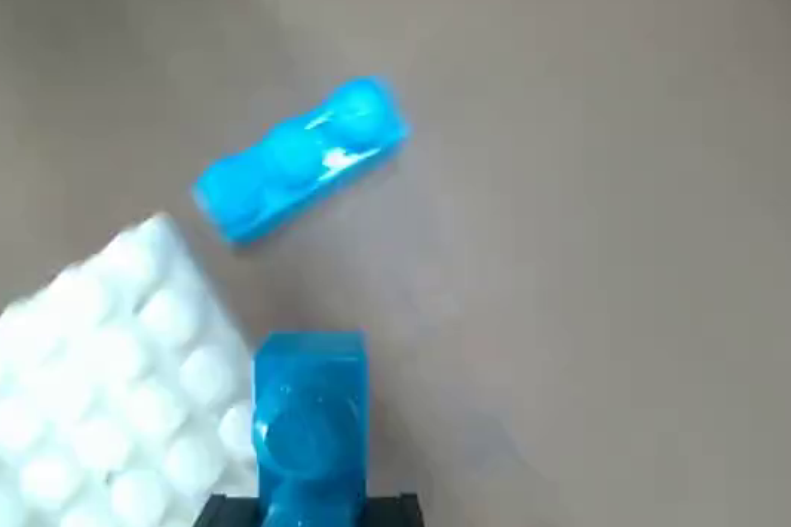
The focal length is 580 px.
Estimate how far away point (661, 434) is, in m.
0.31
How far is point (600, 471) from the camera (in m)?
0.31
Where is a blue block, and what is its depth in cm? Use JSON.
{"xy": [248, 195], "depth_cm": 24.6}
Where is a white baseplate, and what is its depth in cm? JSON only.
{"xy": [51, 456], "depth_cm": 27.4}
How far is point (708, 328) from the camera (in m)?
0.30
